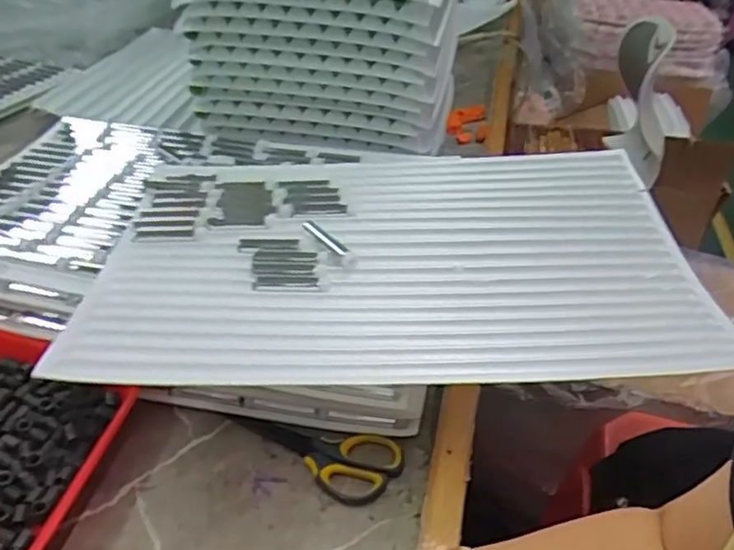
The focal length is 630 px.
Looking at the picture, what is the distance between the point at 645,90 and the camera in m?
1.218

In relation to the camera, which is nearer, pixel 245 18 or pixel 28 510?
pixel 28 510

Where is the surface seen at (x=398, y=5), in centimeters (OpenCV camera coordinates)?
(3.6, -30.8, 72.1)

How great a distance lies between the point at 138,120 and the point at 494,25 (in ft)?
3.418

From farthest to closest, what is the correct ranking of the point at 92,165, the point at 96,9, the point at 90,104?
1. the point at 96,9
2. the point at 90,104
3. the point at 92,165

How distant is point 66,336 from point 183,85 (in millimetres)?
459

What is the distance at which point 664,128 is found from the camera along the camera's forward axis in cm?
164.1

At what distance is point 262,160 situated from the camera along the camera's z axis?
2.386 feet

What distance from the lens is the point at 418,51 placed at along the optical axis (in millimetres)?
750

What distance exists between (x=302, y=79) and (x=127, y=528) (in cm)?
54.5

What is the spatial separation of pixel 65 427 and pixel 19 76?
808mm

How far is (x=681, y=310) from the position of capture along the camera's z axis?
1.606 ft

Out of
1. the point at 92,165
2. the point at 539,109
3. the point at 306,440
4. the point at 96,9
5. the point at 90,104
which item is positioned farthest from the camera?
the point at 539,109

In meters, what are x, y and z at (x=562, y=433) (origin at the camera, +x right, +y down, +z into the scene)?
(0.322, 0.262, 1.025)

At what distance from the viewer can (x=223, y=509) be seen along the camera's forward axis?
476 millimetres

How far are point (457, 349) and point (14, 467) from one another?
33.8 cm

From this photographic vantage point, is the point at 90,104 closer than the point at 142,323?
No

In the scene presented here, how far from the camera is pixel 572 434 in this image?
1.026 metres

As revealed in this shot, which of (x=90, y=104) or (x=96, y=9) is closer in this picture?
(x=90, y=104)

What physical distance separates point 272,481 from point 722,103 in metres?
2.175

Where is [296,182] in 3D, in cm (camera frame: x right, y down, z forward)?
(-7.1, -9.4, 64.1)

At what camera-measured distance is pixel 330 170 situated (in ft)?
2.211

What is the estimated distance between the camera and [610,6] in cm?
213.0
